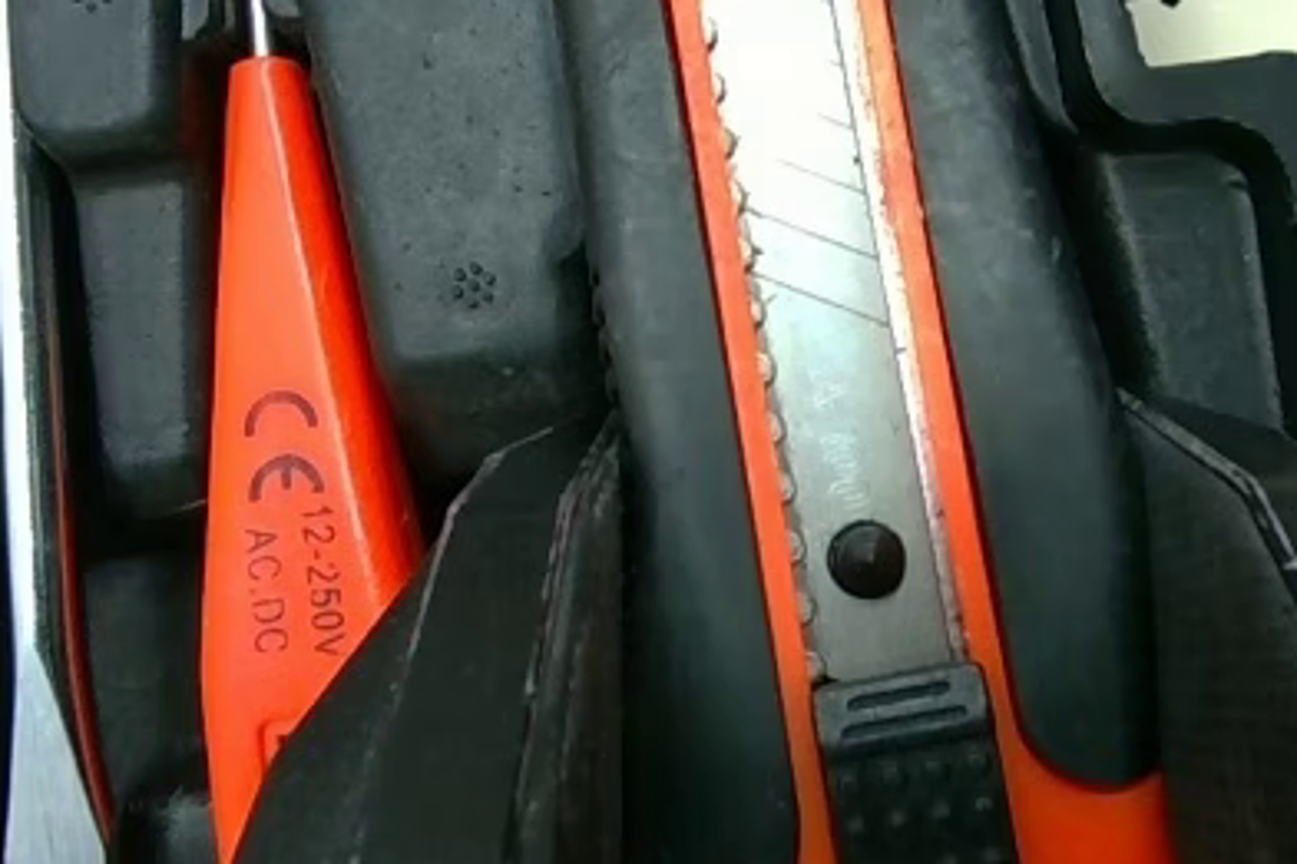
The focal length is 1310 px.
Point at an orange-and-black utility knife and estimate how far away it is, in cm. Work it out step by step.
Pixel: (828, 395)
Edge pixels: (612, 375), (1098, 344)
Size in pixels = sqrt((1098 - 612)**2 + (375 - 344)**2) = 487 px
Real size ~ 3.5 cm
Distance = focal length * real size / size in pixels = 1310 * 3.5 / 487 = 9.4 cm
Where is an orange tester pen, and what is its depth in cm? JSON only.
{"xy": [299, 465], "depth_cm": 9.5}
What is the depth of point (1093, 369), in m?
0.091
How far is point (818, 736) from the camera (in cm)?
8.6
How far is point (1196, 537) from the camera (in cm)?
8.1
